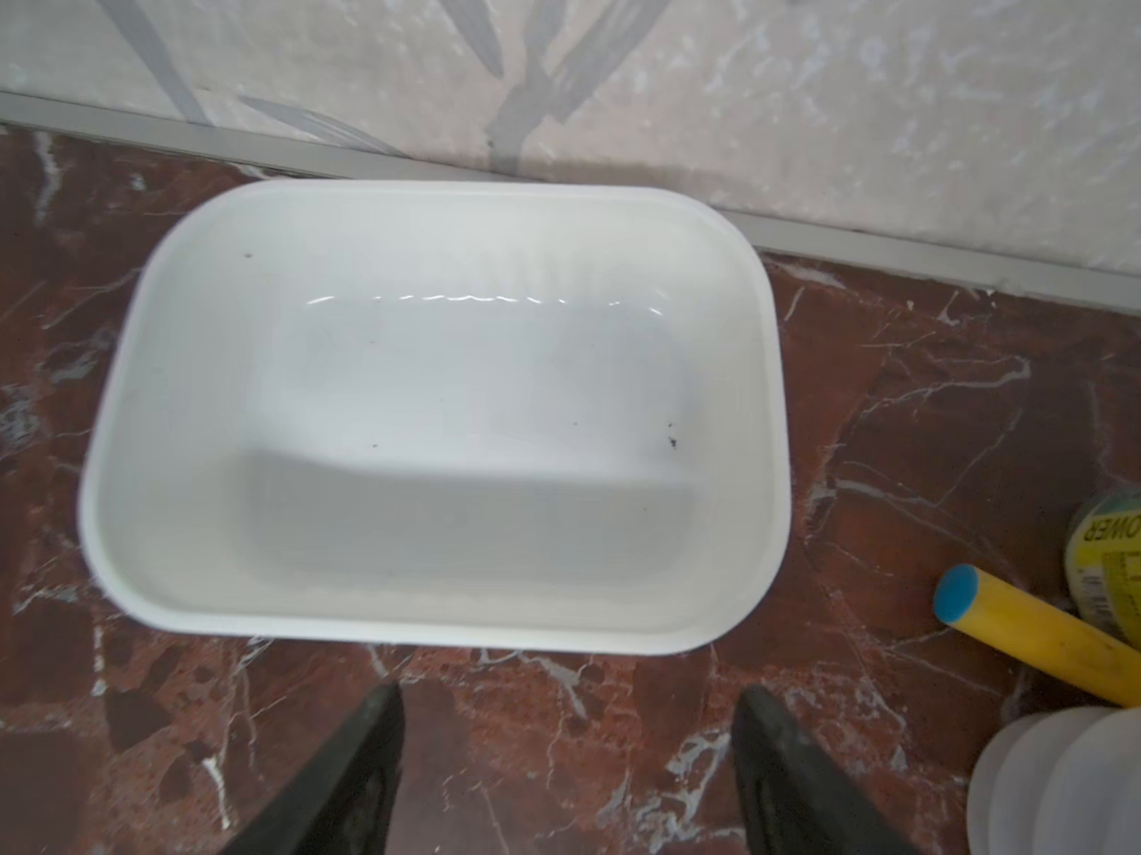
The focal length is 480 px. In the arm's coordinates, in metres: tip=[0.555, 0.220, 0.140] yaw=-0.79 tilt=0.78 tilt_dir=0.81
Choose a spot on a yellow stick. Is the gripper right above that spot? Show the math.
Yellow stick: pixel (1019, 625)
Going straight down, the gripper lands at: (573, 648)
Offset right in the image ≈ 0.177 m
Offset up in the image ≈ 0.011 m
Image right, in the arm's axes = (cos(yaw), sin(yaw)) = (cos(-0.79), sin(-0.79)) = (0.704, -0.710)
Image up, in the arm's axes = (-sin(yaw), cos(yaw)) = (0.710, 0.704)
Move = offset right · image right + offset up · image up = 0.177 · (0.704, -0.710) + 0.011 · (0.710, 0.704) = (0.132, -0.118) m
New position = tip + move = (0.555, 0.220) + (0.132, -0.118) = (0.687, 0.102) m
Distance to move = √(0.132² + (-0.118)²) = 0.177 m
Lined up (within 0.02 m)? 0.177 ≥ 0.02, so no
